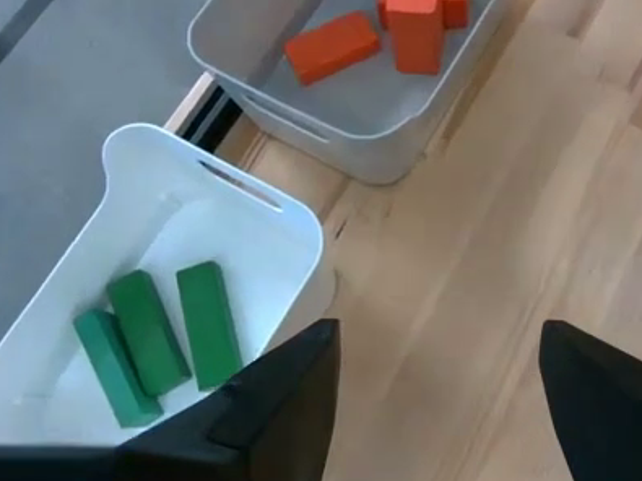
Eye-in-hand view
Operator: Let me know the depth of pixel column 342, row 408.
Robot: around 30 cm
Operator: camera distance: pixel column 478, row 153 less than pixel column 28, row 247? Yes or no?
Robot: yes
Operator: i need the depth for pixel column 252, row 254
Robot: around 34 cm
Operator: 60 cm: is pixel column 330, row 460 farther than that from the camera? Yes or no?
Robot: no
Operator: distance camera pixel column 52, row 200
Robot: around 140 cm
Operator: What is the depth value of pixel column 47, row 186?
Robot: around 142 cm
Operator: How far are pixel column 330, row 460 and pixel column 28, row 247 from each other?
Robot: around 129 cm
